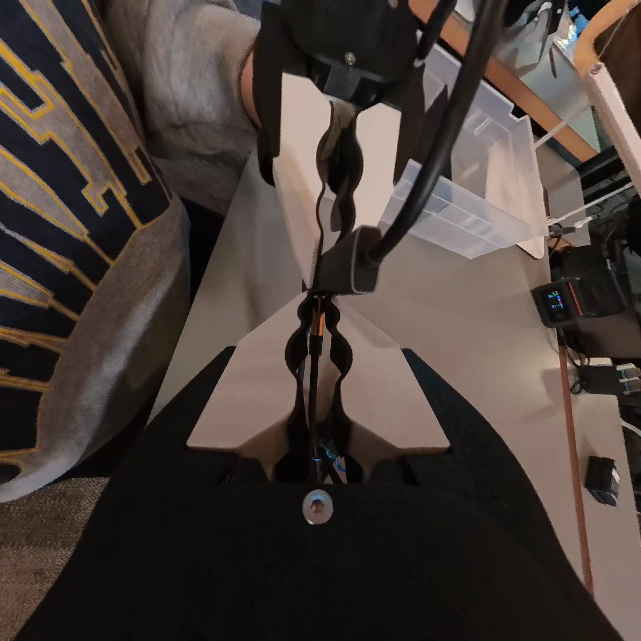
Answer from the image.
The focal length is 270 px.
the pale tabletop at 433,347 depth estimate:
35.8 cm.
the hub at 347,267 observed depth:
9.4 cm.
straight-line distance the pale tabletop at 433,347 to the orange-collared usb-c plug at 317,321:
27.0 cm.
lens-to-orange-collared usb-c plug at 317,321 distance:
13.8 cm.
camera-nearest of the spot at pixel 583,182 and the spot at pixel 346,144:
The spot at pixel 346,144.
